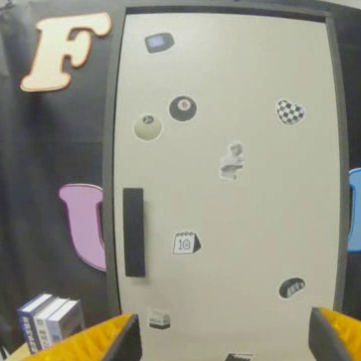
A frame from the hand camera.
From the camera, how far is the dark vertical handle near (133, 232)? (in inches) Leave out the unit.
17.8
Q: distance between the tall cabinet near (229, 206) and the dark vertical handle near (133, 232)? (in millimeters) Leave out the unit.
143
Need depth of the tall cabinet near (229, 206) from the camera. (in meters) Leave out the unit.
0.462
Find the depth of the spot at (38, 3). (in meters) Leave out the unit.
0.930
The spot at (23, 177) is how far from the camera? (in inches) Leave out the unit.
36.4
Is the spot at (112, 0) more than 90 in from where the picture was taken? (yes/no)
no
